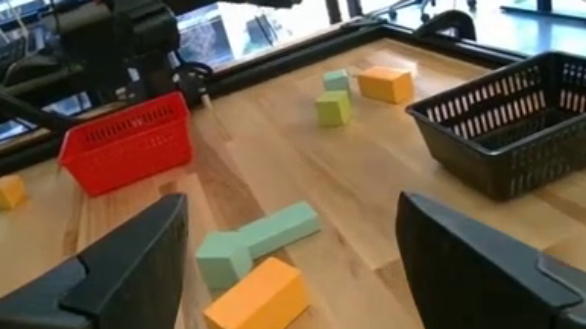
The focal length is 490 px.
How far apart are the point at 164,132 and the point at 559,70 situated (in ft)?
1.303

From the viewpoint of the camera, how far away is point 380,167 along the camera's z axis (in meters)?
0.467

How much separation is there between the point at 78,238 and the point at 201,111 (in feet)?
0.965

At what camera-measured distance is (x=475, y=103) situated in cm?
45.3

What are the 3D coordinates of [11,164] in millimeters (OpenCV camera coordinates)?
(-415, 1, 690)

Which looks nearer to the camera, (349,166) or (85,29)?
(349,166)

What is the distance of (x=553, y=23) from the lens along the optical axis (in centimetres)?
310.2

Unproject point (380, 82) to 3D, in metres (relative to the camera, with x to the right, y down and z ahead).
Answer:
(0.102, -0.098, 0.591)

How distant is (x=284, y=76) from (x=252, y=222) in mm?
398

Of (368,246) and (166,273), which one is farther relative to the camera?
(368,246)

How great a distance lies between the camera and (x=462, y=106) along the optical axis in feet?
1.476

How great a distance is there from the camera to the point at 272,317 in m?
0.312

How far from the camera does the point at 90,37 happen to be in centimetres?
92.5

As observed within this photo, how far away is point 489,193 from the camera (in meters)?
0.384

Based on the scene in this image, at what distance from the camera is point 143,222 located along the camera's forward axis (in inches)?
3.46

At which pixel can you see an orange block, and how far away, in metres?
[257, 303], 0.306 metres

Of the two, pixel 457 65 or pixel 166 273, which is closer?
pixel 166 273

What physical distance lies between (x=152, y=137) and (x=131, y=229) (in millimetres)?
475
